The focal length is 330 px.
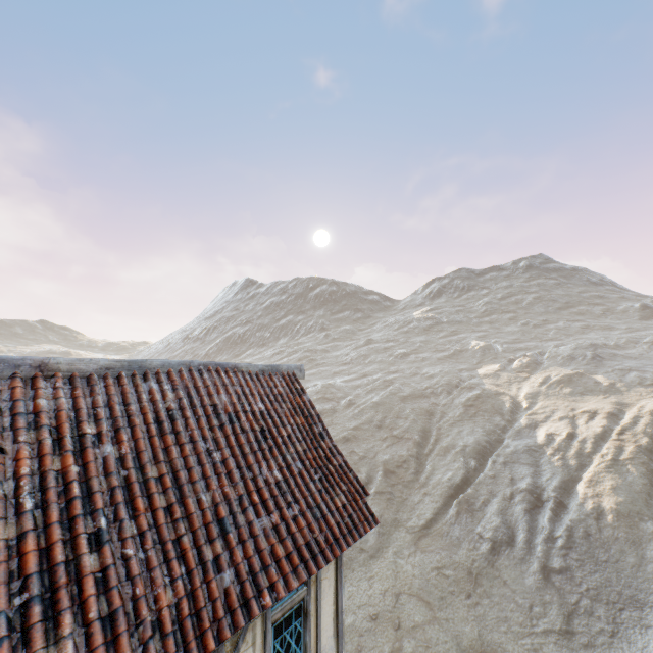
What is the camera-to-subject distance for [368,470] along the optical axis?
29.7 meters

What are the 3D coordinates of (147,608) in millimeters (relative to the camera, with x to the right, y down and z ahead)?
(-1809, 2850, 3299)

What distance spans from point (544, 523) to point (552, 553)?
1901 mm

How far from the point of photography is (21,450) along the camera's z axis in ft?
11.8

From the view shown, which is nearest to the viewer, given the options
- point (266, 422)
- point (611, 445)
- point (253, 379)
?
point (266, 422)

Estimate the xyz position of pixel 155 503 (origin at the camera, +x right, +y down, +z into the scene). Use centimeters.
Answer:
(-213, 221, 407)

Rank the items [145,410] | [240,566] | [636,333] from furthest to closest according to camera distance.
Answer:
[636,333] → [145,410] → [240,566]

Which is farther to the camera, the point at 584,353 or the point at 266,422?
the point at 584,353

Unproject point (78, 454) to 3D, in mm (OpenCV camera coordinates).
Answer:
(-3008, 1550, 3953)

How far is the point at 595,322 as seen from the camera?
62.4m

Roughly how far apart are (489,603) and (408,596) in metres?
4.31

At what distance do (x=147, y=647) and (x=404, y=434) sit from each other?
1339 inches

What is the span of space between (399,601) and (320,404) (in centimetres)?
2590

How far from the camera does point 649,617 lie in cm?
1573

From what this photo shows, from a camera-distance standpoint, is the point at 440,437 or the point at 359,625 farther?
the point at 440,437

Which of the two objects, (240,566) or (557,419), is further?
(557,419)

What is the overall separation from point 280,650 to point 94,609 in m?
2.94

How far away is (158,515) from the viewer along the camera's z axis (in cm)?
400

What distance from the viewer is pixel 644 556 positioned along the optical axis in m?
18.1

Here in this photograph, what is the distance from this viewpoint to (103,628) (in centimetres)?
303

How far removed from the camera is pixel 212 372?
634 centimetres

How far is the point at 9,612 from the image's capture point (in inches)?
108

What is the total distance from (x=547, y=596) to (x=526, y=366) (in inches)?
1334
